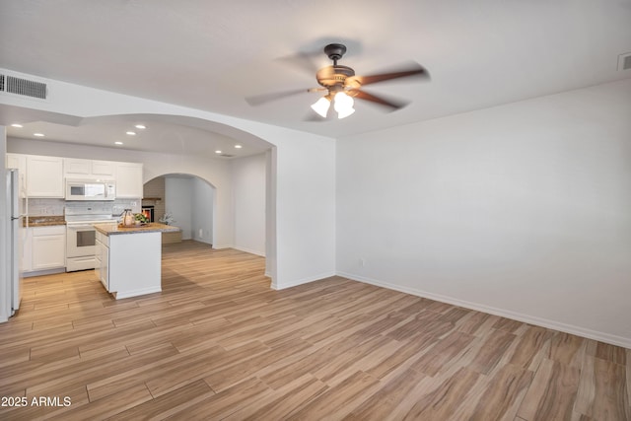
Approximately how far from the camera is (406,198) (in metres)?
4.52

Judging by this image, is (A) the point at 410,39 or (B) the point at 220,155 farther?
(B) the point at 220,155

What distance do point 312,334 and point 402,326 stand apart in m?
1.05

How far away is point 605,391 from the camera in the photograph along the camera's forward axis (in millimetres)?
2207

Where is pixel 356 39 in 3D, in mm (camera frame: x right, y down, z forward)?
(296, -1232, 2109)

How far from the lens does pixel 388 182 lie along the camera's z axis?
473 cm

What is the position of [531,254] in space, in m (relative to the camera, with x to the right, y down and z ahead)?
(2.50, 0.51, 3.37)

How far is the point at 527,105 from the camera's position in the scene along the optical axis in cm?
337

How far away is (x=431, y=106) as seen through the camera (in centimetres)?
363

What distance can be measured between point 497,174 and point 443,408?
2787mm

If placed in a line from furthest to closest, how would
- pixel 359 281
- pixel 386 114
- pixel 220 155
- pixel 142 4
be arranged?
pixel 220 155, pixel 359 281, pixel 386 114, pixel 142 4

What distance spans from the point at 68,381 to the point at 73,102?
2549 millimetres

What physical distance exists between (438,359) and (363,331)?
798 millimetres

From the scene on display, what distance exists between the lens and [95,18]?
1.87 m

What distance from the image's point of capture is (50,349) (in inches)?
107

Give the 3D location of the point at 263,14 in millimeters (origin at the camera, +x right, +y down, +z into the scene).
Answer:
(-324, -1226, 1825)

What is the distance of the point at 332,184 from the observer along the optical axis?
5527mm

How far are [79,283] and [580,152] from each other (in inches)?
286

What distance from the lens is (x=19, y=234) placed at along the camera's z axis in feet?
11.8

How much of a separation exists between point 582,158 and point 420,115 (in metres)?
1.82

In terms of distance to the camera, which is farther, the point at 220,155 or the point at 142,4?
the point at 220,155

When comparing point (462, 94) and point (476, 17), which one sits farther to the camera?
point (462, 94)

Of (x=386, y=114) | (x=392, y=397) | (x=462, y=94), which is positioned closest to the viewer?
(x=392, y=397)
